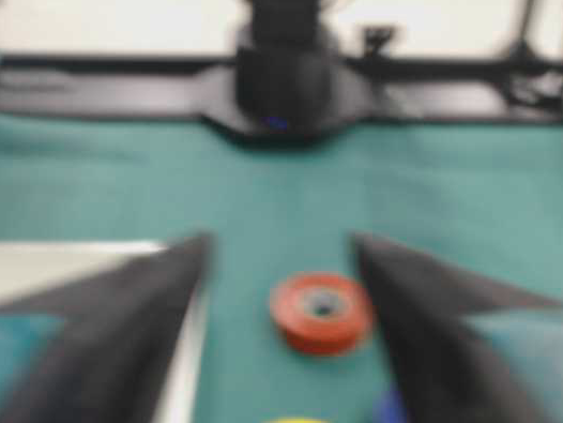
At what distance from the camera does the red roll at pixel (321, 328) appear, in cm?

~50cm

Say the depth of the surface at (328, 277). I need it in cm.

~55cm

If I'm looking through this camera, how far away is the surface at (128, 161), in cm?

~73cm

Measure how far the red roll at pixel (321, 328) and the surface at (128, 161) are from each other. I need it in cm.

~33cm

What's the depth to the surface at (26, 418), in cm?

~10cm

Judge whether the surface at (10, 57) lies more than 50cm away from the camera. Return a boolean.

true

